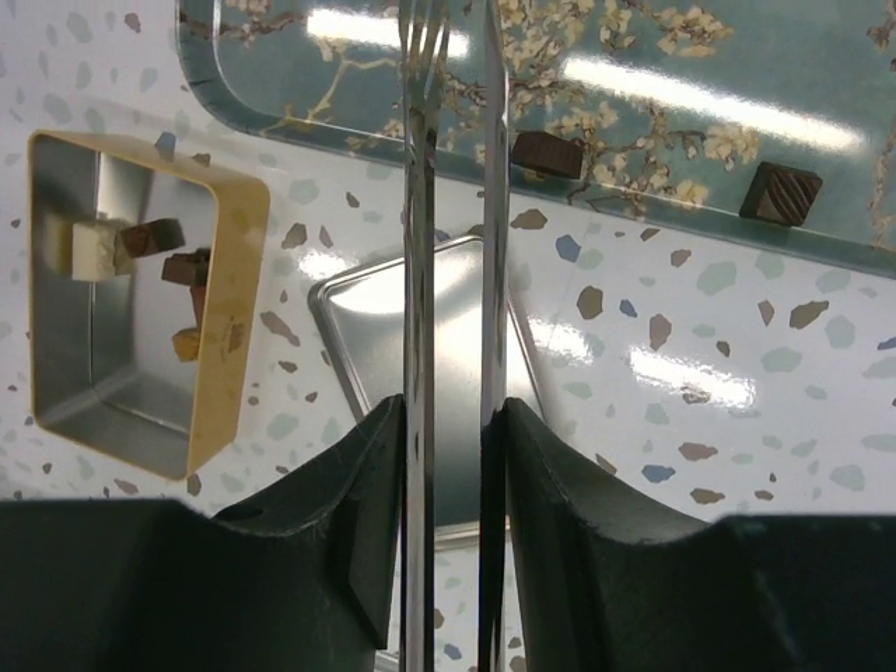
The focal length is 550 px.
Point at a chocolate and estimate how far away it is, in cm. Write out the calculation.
Pixel: (781, 195)
Edges: (775, 223), (788, 167)
Apparent size = √((788 - 775)² + (223 - 167)²) = 57 px
Actual size ≈ 2.5 cm
Distance from the camera = focal length · actual size / apparent size = 550 · 2.5 / 57 = 24.1 cm
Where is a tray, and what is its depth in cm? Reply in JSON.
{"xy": [359, 304], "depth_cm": 33.3}
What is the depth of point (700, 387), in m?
0.307
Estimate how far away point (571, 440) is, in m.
0.333
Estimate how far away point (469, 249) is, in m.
0.308
